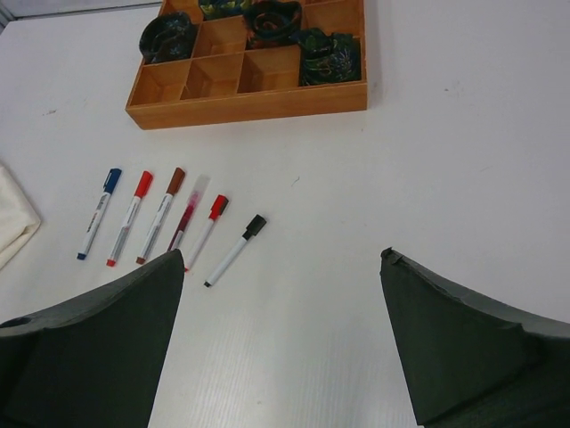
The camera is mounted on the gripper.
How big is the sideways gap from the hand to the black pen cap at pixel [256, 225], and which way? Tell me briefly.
Roughly 32 mm to the left for the black pen cap at pixel [256, 225].
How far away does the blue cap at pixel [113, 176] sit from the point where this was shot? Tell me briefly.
I'd say 502 mm.
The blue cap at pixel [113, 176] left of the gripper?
yes
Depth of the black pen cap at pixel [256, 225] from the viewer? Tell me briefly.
Maybe 416 mm.
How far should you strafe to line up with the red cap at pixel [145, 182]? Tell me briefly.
My estimate is 192 mm to the left.
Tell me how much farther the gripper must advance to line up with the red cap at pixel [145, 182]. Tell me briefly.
Roughly 260 mm.
